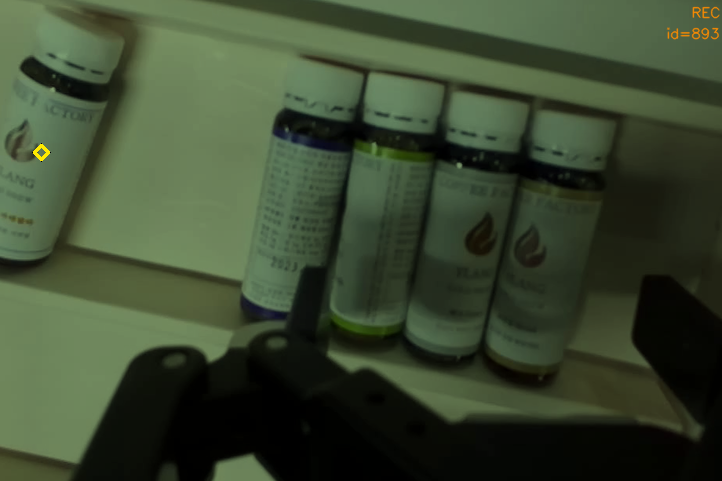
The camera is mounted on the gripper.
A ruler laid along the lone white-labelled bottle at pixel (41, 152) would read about 0.08 m.
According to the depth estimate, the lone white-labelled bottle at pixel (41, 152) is 0.17 m from the camera.
